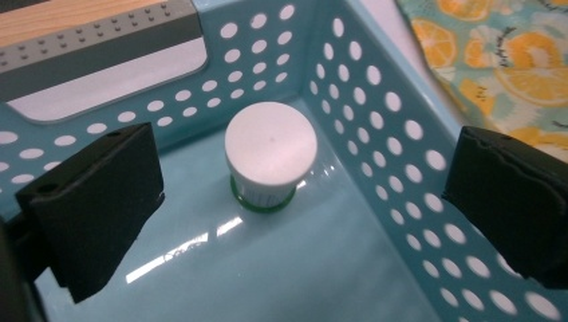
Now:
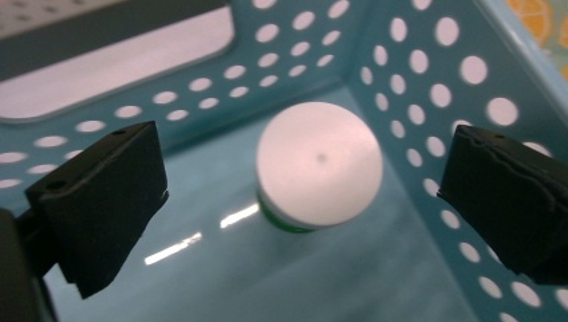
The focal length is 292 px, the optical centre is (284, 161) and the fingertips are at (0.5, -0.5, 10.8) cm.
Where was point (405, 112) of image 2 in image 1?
[341, 112]
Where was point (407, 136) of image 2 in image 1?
[345, 130]
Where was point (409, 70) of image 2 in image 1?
[339, 80]
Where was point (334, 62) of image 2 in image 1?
[288, 78]
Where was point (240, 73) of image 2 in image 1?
[214, 86]
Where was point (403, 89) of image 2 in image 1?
[338, 94]
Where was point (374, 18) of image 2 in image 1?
[312, 44]
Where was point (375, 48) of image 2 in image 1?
[316, 66]
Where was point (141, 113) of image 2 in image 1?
[136, 118]
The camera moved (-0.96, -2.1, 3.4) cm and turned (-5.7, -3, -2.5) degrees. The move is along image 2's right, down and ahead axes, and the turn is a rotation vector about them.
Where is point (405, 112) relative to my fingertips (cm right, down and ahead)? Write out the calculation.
Match in image 1: (341, 112)
Lens distortion: small
Without the rotation = (341, 112) rotated by (5.7, 3, 2.5) degrees = (361, 84)
Parallax in x = 361 - 405 = -44 px
Pixels from centre = 361 - 284 = 77 px
Depth = (focal length * move right - pixels from centre * move ahead) / parallax = (292 * (-0.96) - 77 * 3.4) / (-44) = (-280.32 - 261.8) / (-44) = -542.12 / (-44) = 12.3 cm
Right of the camera = (x - centre x) * depth / focal length = (405 - 284) * 12.3 / 292 = 5.1 cm
Down from the camera = (y - centre y) * depth / focal length = (112 - 161) * 12.3 / 292 = -2.1 cm
Offset = (right, down, depth) - fingertips = (5.1, -2.1, 12.3) - (0.5, -0.5, 10.8) = (4.6, -1.6, 1.5) cm
Between the fingers? no
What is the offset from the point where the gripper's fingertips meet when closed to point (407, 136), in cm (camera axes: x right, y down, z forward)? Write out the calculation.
Match in image 1: (345, 130)
Lens distortion: small
Without the rotation = (345, 130) rotated by (5.7, 3, 2.5) degrees = (364, 103)
Parallax in x = 364 - 407 = -43 px
Pixels from centre = 364 - 284 = 80 px
Depth = (focal length * move right - pixels from centre * move ahead) / parallax = (292 * (-0.96) - 80 * 3.4) / (-43) = (-280.32 - 272) / (-43) = -552.32 / (-43) = 12.8 cm
Right of the camera = (x - centre x) * depth / focal length = (407 - 284) * 12.8 / 292 = 5.4 cm
Down from the camera = (y - centre y) * depth / focal length = (136 - 161) * 12.8 / 292 = -1.1 cm
Offset = (right, down, depth) - fingertips = (5.4, -1.1, 12.8) - (0.5, -0.5, 10.8) = (4.9, -0.6, 2.0) cm
Between the fingers? no
